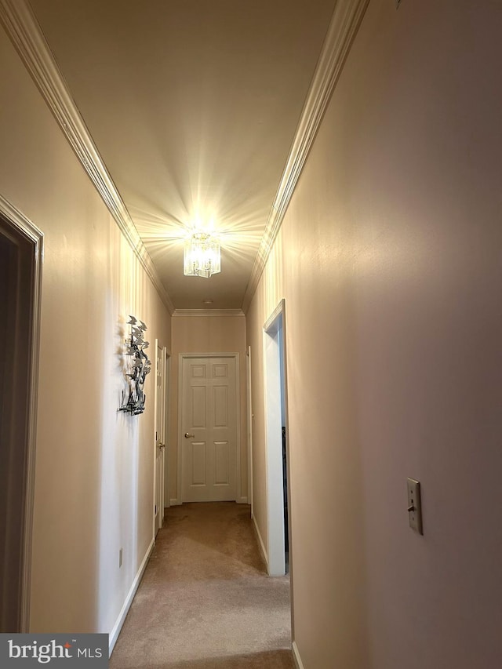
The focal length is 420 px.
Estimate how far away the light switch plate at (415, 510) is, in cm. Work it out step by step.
Edge pixels: (413, 479), (416, 533)
Real size ≈ 11.8 cm
Apparent size = √((416 - 413)² + (533 - 479)²) = 54 px
Distance = focal length × real size / apparent size = 420 × 11.8 / 54 = 91.8 cm
